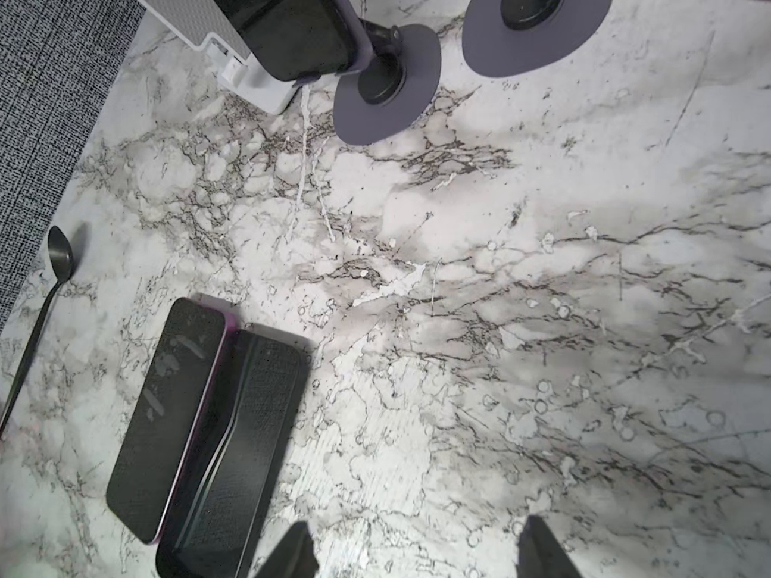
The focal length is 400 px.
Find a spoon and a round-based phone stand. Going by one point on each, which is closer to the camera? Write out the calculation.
Spoon: pixel (60, 251), depth ≈ 40.8 cm
Round-based phone stand: pixel (533, 18), depth ≈ 21.8 cm
Comparison: 21.8 < 40.8
Answer: round-based phone stand
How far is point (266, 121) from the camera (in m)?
0.322
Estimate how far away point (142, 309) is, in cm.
33.7
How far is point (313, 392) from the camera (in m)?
0.231
